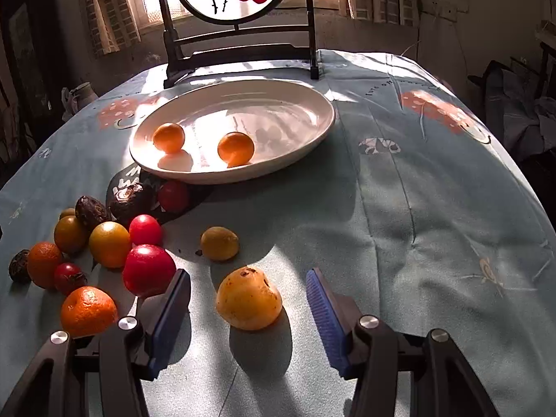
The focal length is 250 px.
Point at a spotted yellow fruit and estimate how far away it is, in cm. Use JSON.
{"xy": [249, 298], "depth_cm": 13.2}
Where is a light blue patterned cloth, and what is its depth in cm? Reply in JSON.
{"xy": [438, 209], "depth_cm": 17.2}
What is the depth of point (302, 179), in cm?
23.6
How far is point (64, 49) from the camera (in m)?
1.061
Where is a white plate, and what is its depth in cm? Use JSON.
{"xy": [306, 93], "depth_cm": 33.0}
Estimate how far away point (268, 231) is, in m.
0.201
